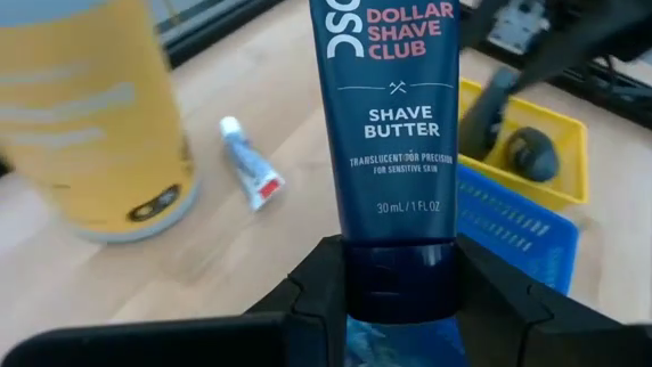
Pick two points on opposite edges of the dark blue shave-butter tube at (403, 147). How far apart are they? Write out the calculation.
Physical span ≈ 3.1 cm
Edge pixels: (331, 147), (456, 147)
Apparent span = 456 - 331 = 125 px
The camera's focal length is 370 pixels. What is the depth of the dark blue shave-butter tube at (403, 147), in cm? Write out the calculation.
Depth = focal length × physical span / apparent span = 370 × 3.1 / 125 = 9.2 cm
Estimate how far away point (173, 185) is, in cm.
27.5
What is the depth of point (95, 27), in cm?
16.7
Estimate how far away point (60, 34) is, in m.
0.158
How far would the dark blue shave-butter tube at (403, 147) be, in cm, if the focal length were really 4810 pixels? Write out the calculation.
Depth = focal length × physical span / apparent span = 4810 × 3.1 / 125 = 119.3 cm
